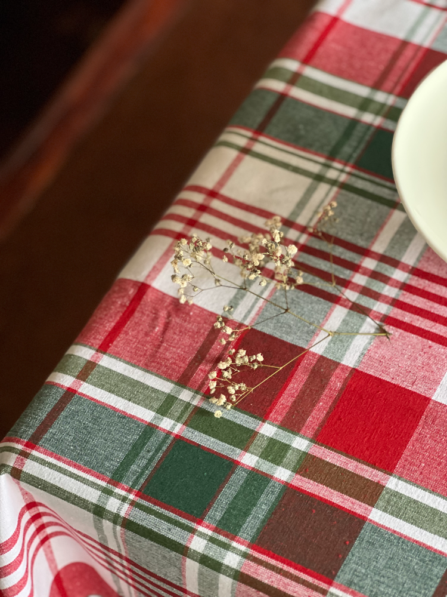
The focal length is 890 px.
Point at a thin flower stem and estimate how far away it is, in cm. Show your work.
Pixel: (281, 369)
Edge pixels: (234, 403), (328, 334)
Size in the image = sqrt((328 - 234)^2 + (403 - 334)^2) = 117 px
Actual size ≈ 7.0 cm
Depth = focal length * actual size / size in the image = 890 * 7.0 / 117 = 53.2 cm
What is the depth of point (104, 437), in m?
0.532
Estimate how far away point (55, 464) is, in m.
0.527
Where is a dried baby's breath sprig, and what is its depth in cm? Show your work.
Pixel: (251, 272)
Edge pixels: (214, 414), (334, 200)
Size in the image = sqrt((334 - 214)^2 + (414 - 200)^2) = 245 px
Actual size ≈ 15.0 cm
Depth = focal length * actual size / size in the image = 890 * 15.0 / 245 = 54.5 cm
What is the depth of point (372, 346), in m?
0.545
